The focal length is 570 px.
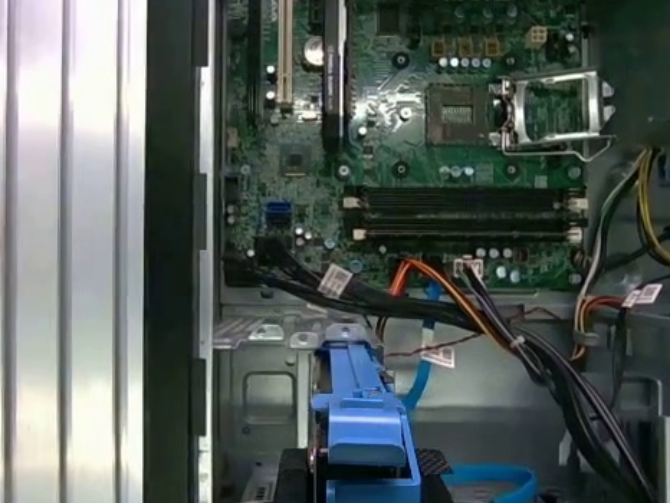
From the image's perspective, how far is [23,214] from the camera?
400 mm

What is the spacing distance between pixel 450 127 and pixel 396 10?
88 millimetres

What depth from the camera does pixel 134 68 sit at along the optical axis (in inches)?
15.93

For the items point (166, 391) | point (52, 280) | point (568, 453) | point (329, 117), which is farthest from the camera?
point (52, 280)

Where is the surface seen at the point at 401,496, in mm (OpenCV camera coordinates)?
(15, 55, 128)

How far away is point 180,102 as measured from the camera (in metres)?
0.228

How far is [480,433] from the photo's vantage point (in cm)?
40.1

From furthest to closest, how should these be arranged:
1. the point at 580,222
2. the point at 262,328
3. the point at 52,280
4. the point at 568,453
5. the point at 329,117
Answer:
1. the point at 52,280
2. the point at 580,222
3. the point at 568,453
4. the point at 329,117
5. the point at 262,328

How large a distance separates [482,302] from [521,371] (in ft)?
0.316

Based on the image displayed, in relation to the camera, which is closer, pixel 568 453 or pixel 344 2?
pixel 344 2

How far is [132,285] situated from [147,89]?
0.672 feet

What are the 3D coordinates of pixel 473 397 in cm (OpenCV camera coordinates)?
(9.7, 10.3, 40.2)

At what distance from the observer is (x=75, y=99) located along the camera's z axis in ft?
1.323

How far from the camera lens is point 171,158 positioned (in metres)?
0.228

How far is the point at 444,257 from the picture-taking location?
1.234ft

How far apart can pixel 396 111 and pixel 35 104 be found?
0.843ft

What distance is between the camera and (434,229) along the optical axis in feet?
1.237

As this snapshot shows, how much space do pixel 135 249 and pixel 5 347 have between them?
4.59 inches

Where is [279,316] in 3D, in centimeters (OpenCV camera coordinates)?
(-3.7, 4.4, 38.4)

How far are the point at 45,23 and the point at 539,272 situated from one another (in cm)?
39.1

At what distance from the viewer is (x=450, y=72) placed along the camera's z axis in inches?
15.34

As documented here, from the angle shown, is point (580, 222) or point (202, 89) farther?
point (580, 222)

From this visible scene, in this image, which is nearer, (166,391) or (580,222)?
(166,391)
